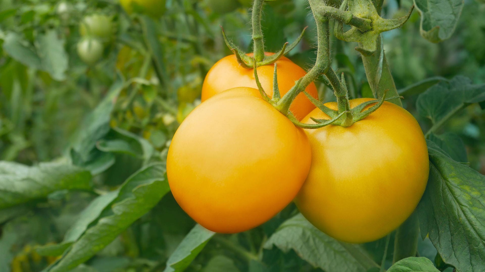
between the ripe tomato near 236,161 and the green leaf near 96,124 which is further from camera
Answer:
green leaf
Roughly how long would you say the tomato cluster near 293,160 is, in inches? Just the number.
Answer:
5.3
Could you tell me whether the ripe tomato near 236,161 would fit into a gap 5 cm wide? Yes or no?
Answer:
no
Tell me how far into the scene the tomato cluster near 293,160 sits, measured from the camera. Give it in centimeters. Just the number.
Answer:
30.8
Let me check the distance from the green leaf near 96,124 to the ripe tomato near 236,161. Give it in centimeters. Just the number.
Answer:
24.5
